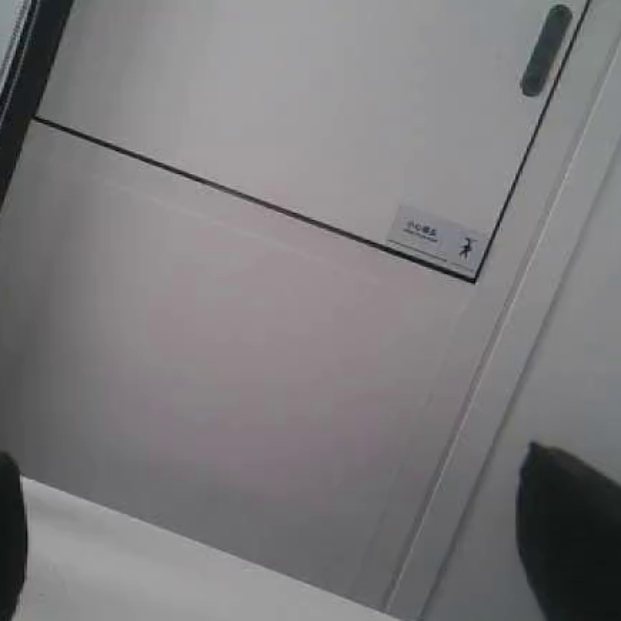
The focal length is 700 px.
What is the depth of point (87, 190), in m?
1.027
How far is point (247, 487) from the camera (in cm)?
103.3
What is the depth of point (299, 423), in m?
1.024
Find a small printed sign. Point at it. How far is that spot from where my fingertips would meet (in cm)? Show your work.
Where the fingertips would meet: at (271, 498), depth ≈ 12.0 cm
Small printed sign: at (440, 241), depth ≈ 99.9 cm
Ahead = object depth - fingertip depth = 99.9 - 12.0 = 87.9 cm
Right of the fingertips ≈ 25.2 cm
Down from the fingertips ≈ -13.0 cm
Straight-line distance = sqrt(ahead^2 + right^2 + down^2) = sqrt(87.9^2 + 25.2^2 + (-13.0)^2) = 92.4 cm
